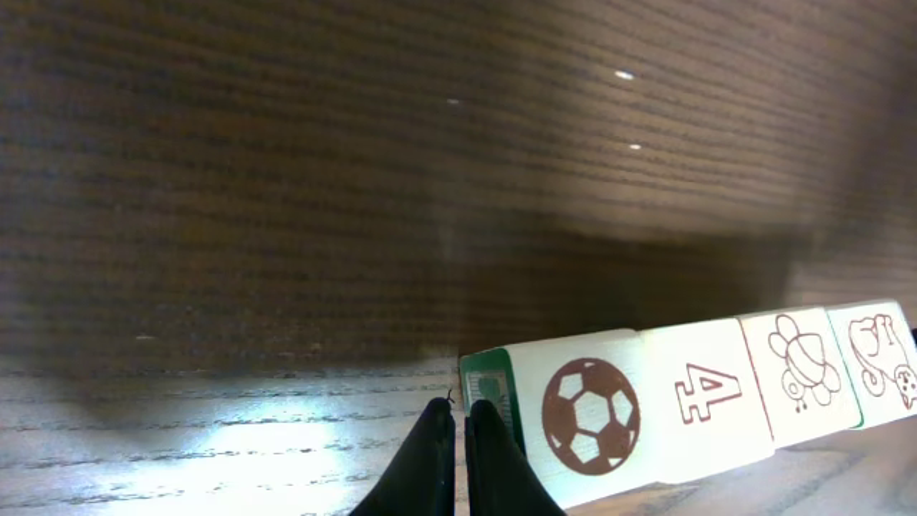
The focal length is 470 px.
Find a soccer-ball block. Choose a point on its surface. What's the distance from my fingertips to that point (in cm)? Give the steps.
Where the fingertips would meet: at (456, 424), depth: about 9.5 cm
Soccer-ball block: at (591, 409), depth: about 8.7 cm
Forward = object depth - fingertip depth = 8.7 - 9.5 = -0.8 cm
Right of the fingertips: about 2.5 cm
Down from the fingertips: about -0.6 cm
Total distance = sqrt(forward^2 + right^2 + down^2) = sqrt((-0.8)^2 + 2.5^2 + (-0.6)^2) = 2.7 cm
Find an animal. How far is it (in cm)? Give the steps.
Location: (810, 374)
Opposite edges: (780, 316), (821, 405)
Size in pixels = sqrt((821 - 780)^2 + (405 - 316)^2) = 98 px
Physical size: about 2.2 cm
Depth = focal length * physical size / size in pixels = 470 * 2.2 / 98 = 10.6 cm
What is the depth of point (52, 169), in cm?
7.4
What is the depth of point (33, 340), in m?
0.079
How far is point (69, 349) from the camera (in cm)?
8.1
